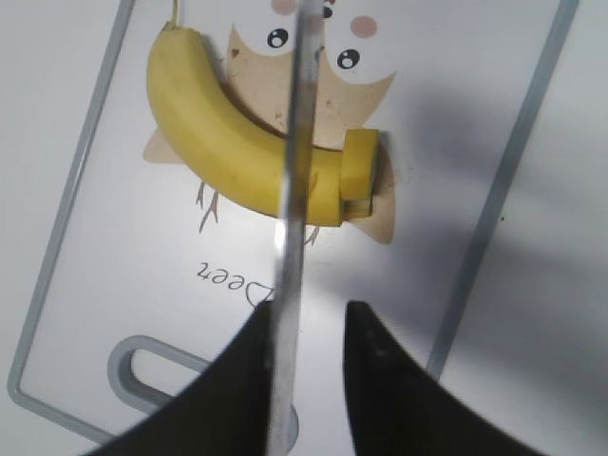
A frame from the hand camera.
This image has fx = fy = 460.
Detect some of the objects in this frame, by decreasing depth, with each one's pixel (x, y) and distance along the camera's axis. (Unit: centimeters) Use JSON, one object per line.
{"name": "white cutting board", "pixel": [134, 258], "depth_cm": 25.3}
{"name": "yellow banana", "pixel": [239, 159], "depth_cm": 21.1}

